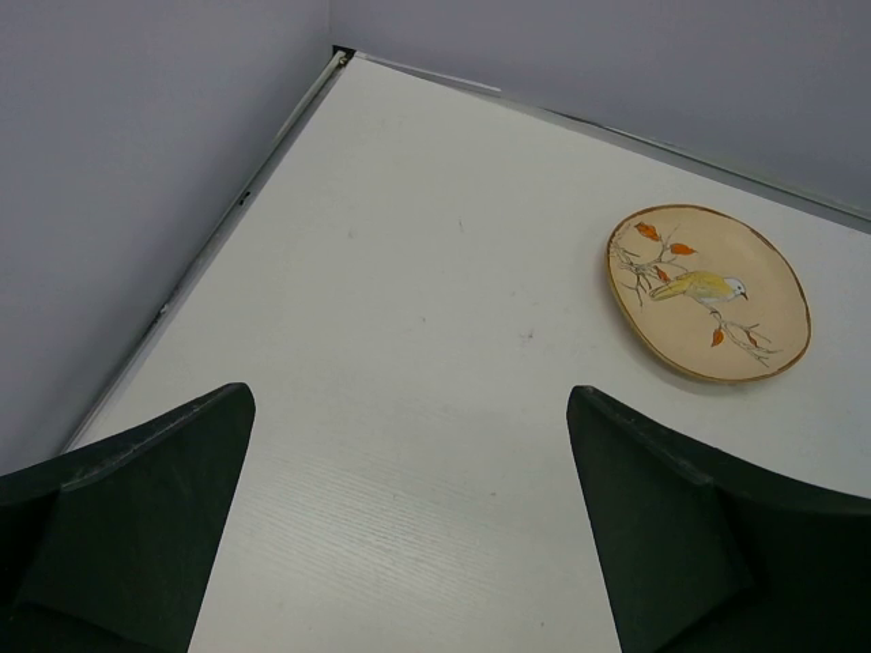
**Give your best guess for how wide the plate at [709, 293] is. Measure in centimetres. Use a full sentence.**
The physical width of the plate at [709, 293] comes out to 19.7 centimetres.

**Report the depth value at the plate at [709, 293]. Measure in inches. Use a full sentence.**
The estimated depth of the plate at [709, 293] from the camera is 20.0 inches.

